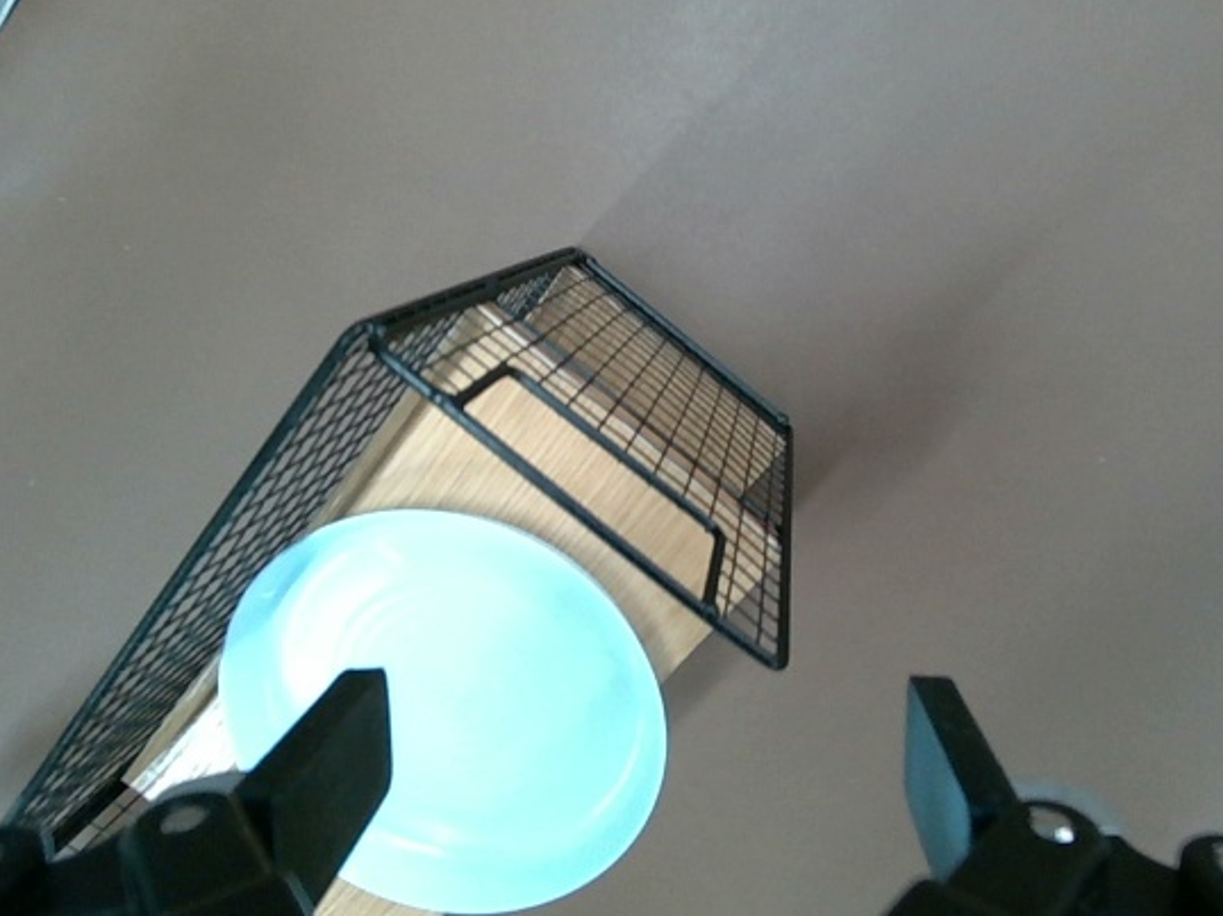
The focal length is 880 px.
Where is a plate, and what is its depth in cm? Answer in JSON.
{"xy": [530, 739], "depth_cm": 37.3}
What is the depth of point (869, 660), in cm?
53.2
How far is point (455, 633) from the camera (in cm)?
36.2
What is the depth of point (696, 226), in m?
0.476
